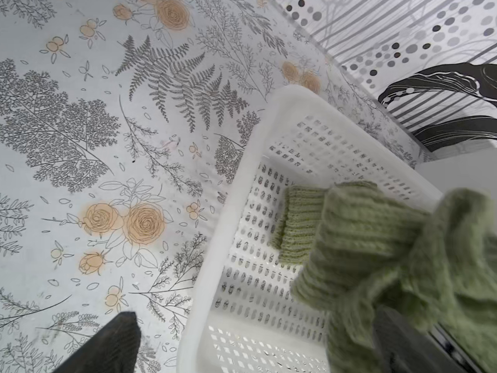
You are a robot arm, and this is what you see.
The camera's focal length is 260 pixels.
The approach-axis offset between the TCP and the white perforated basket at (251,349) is 12.5 centimetres.
